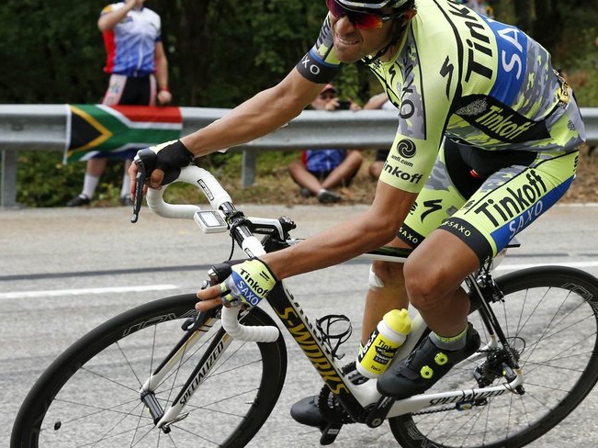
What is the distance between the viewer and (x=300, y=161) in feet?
33.7

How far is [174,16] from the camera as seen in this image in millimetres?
19679

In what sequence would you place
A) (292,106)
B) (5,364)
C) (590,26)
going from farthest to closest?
(590,26) → (5,364) → (292,106)

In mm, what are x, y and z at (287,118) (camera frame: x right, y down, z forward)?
(-43, -377, 3900)

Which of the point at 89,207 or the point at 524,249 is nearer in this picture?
the point at 524,249

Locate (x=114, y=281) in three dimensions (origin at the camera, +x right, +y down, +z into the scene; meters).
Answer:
(-1.15, 0.36, 6.77)

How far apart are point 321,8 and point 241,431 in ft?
43.6

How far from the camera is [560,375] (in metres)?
4.43

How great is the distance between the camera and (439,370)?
153 inches

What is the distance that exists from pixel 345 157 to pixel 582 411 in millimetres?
5860

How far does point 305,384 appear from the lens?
4994 millimetres

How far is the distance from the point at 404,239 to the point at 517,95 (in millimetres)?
641

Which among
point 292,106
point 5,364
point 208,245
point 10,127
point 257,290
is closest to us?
point 257,290

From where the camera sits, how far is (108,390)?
3531 mm

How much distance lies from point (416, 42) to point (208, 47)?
16.1 meters

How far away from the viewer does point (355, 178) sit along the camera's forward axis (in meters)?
10.6

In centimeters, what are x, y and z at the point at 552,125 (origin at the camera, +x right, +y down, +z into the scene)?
(90, -35, 387)

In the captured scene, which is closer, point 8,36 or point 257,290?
point 257,290

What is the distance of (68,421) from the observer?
3.60 m

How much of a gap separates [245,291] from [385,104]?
7.86 metres

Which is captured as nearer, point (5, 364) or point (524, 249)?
point (5, 364)

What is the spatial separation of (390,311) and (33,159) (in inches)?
467

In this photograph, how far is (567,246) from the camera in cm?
790
